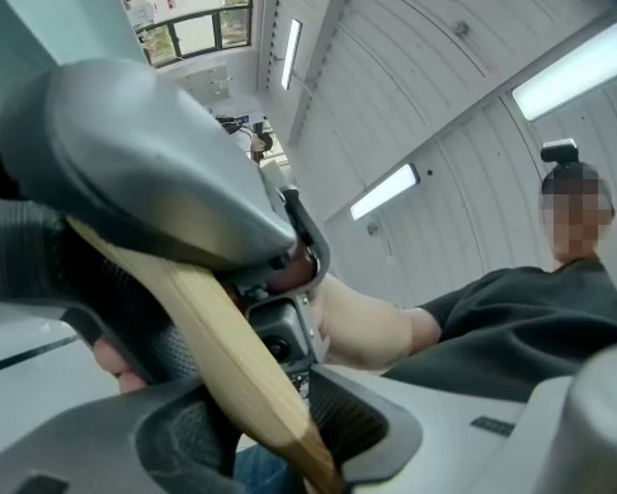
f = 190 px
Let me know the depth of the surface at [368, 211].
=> 7.7 feet.
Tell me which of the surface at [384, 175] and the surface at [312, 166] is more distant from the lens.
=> The surface at [312, 166].
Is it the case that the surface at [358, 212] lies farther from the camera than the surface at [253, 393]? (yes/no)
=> Yes.
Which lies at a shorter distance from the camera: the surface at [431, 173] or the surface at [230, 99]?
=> The surface at [431, 173].
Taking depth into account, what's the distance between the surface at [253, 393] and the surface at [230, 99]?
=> 16.5 feet.
